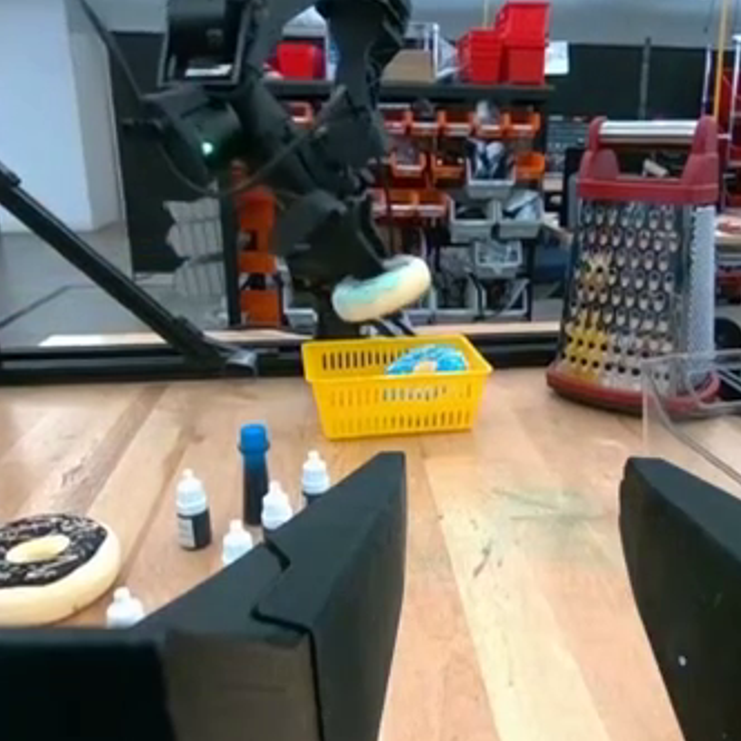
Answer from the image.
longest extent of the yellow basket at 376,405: 14.2 centimeters.
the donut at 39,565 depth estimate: 37.4 centimeters.
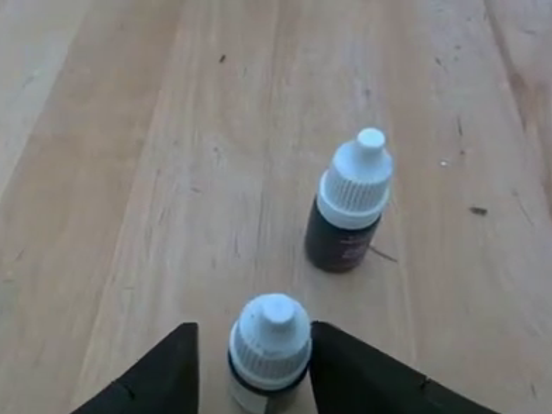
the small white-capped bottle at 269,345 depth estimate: 9.3 centimeters.
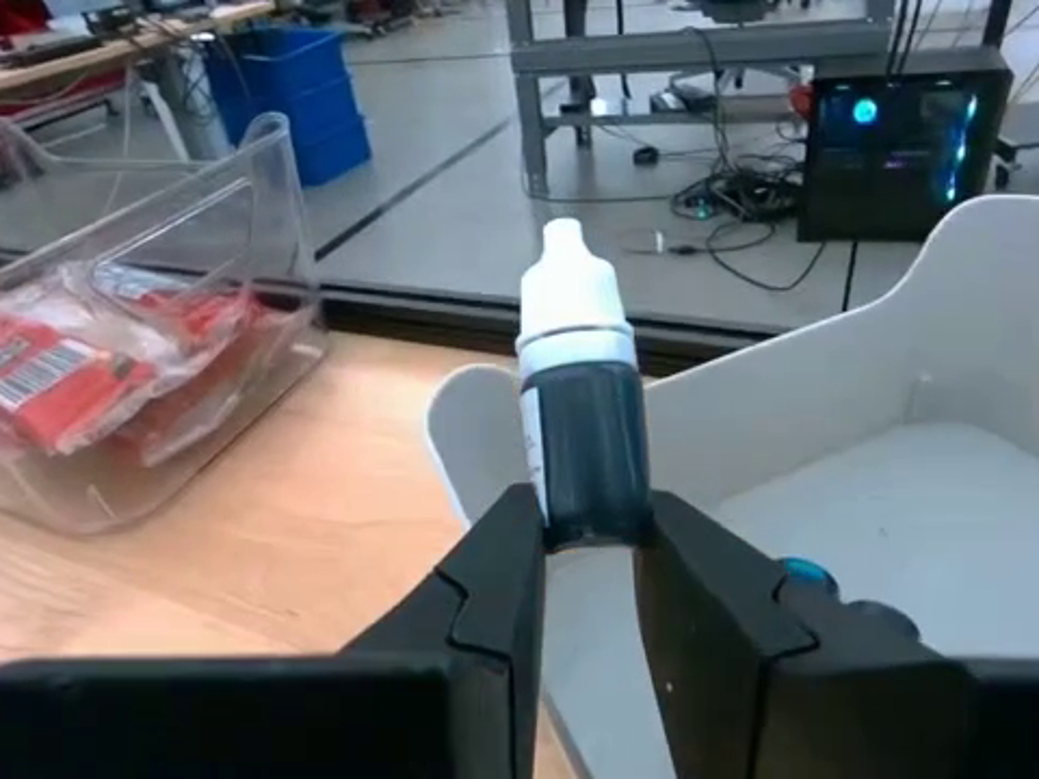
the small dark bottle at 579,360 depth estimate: 10.2 centimeters.
